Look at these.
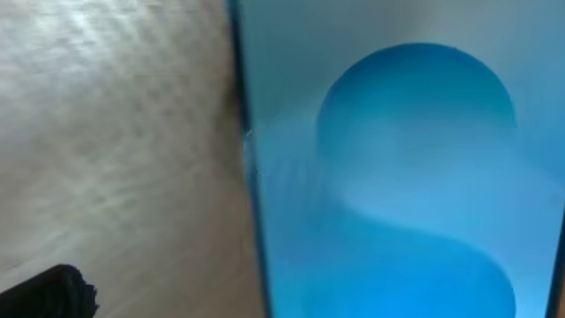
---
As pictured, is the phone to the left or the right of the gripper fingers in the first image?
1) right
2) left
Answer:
1
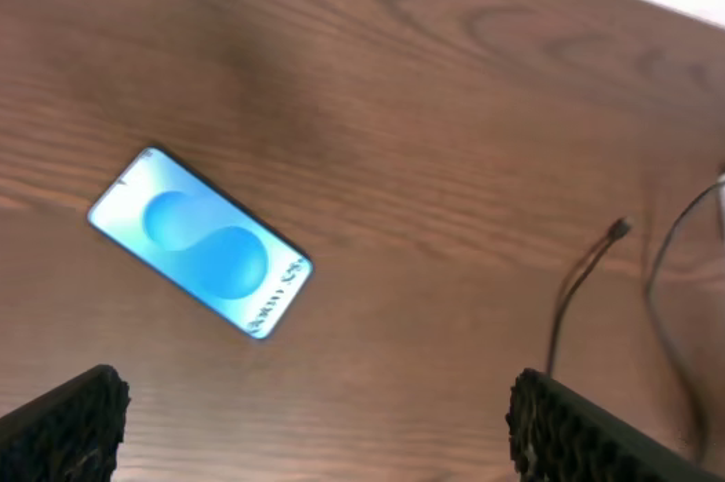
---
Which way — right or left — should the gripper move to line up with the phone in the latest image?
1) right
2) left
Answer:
2
